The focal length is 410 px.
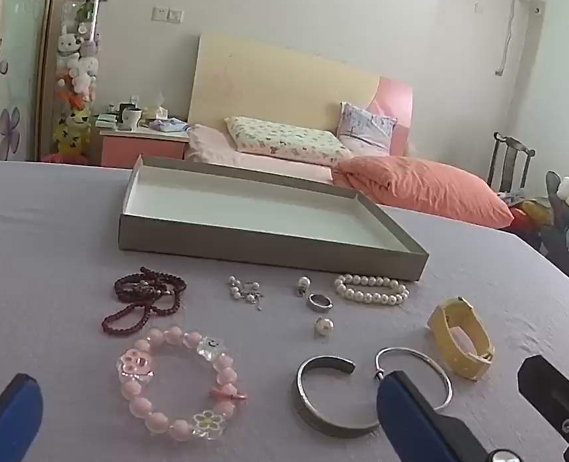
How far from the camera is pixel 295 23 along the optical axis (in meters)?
2.293

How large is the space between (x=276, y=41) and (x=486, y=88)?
5.991 ft

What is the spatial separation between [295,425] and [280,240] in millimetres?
191

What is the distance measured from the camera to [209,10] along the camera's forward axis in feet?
6.922

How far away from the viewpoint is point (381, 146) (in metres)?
2.570

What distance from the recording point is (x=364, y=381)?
273 millimetres

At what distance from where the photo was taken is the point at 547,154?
265.8 cm

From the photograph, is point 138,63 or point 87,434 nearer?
point 87,434

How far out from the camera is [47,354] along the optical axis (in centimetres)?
21.1

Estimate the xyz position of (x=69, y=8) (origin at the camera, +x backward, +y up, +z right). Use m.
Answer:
(-1.718, 1.236, -1.080)

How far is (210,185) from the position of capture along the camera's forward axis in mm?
545

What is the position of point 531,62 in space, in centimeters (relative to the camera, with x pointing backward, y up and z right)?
(-279.9, 146.0, 218.1)

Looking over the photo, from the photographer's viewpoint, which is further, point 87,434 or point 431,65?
point 431,65

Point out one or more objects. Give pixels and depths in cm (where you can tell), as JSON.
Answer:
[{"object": "pink bead bracelet", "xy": [180, 390]}, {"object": "thin silver bangle", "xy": [415, 377]}, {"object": "yellow watch", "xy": [461, 337]}, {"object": "pearl bracelet", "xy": [372, 290]}, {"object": "ring", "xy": [320, 303]}, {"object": "silver cuff", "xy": [329, 396], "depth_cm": 25.1}]

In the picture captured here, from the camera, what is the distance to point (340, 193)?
0.609m

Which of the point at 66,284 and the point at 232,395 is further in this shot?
the point at 66,284

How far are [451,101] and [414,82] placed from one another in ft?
1.298

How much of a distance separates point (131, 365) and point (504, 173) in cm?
310.4
